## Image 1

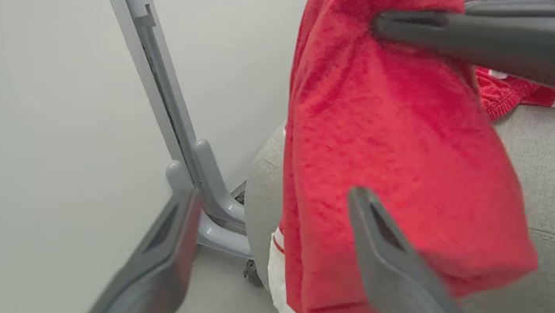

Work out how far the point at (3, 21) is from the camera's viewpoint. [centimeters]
46.0 cm.

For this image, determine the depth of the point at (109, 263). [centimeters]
63.0 cm.

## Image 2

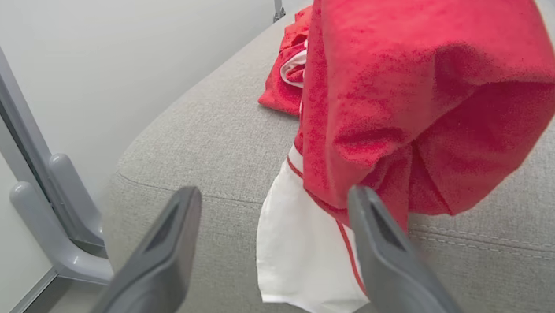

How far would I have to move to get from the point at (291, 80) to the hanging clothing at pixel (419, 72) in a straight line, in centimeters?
25.6 cm.

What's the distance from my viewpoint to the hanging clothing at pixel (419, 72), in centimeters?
12.8 cm.

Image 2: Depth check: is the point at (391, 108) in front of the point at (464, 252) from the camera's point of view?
Yes.

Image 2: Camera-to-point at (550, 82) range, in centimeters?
12.7 cm.

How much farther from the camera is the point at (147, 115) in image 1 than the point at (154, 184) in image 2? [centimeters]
27.6 cm.

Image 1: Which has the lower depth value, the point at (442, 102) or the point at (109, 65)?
The point at (442, 102).

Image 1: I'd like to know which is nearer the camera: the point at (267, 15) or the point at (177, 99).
The point at (177, 99).

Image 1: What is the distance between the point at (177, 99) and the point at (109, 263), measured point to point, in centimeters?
30.4 cm.

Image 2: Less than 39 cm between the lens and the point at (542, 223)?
Yes.

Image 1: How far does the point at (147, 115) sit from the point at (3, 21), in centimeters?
24.0 cm.

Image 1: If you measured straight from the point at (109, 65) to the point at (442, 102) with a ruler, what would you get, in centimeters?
54.7 cm.

